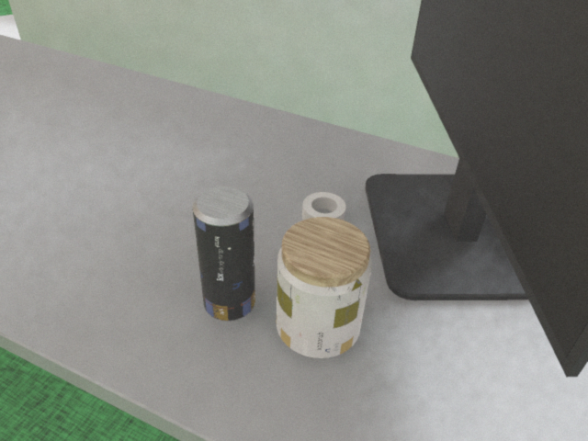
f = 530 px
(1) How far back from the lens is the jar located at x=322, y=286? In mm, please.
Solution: Around 435 millimetres
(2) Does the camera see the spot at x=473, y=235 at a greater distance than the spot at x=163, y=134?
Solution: No
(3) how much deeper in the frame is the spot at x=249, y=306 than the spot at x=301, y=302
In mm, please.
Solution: Around 77 millimetres
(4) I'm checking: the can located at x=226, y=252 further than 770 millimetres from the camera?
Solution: No
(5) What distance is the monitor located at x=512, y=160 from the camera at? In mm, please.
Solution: Around 455 millimetres
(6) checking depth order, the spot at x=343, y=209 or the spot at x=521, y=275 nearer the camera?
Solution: The spot at x=521, y=275
